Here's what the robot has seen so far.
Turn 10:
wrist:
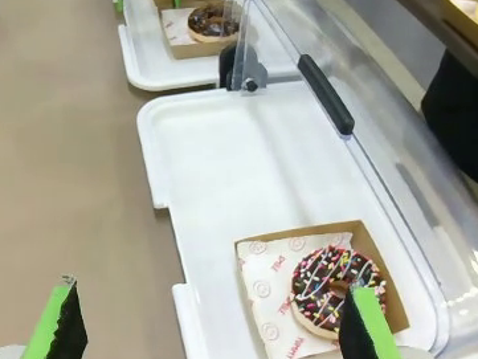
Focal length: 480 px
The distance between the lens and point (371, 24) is 2526 millimeters.
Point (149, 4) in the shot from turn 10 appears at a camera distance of 832 millimeters.
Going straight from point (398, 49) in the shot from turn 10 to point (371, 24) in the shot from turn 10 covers 256 millimeters.
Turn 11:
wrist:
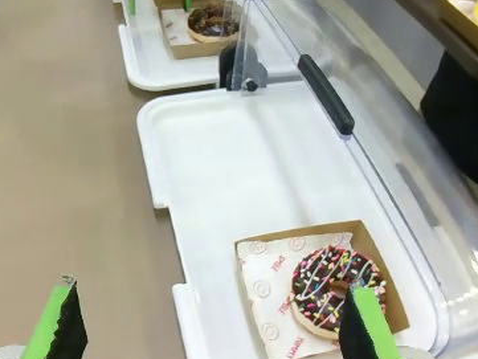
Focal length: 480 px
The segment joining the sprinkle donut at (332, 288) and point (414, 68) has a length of 2119 millimeters.
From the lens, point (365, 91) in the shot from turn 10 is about 414 millimeters away.
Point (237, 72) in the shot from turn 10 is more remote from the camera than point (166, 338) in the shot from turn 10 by 176 millimeters.
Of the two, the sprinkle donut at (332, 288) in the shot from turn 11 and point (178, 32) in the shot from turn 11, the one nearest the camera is the sprinkle donut at (332, 288) in the shot from turn 11.
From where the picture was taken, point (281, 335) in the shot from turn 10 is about 434 millimeters away.
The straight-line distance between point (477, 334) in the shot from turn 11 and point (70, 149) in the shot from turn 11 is 504 millimeters.
